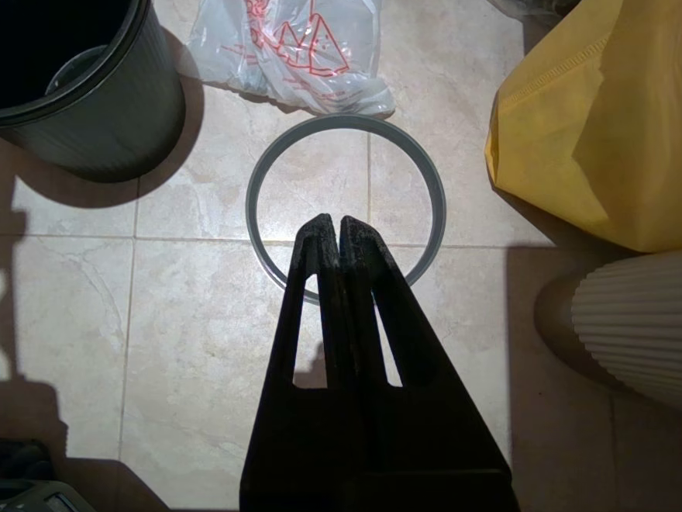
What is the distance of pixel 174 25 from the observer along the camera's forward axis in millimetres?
656

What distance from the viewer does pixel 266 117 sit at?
0.658 metres

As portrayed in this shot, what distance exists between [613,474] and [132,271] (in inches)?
25.74

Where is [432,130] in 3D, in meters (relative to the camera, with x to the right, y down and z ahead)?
(0.118, -0.166, 0.666)

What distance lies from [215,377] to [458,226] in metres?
0.364

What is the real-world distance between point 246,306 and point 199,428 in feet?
0.530

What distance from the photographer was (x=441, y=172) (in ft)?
2.171

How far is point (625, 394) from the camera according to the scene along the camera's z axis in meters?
0.657

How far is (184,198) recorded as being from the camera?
639 mm

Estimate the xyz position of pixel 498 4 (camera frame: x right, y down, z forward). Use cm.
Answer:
(21.2, -34.1, 68.6)

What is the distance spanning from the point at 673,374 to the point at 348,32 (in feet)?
1.588

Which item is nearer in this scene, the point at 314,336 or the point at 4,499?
the point at 4,499

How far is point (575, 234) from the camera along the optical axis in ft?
2.191

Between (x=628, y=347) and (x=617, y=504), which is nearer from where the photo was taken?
(x=628, y=347)

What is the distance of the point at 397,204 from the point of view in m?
0.655

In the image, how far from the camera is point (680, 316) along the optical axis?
1.362 ft

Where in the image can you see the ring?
[251,204]

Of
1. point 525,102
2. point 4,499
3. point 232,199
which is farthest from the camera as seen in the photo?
point 232,199
